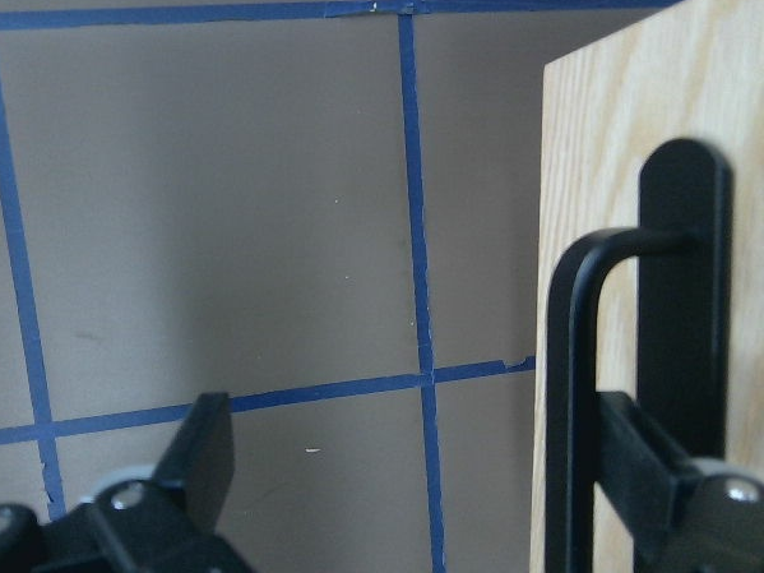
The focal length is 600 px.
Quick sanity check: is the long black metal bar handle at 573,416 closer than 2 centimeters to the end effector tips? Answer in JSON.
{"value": false}
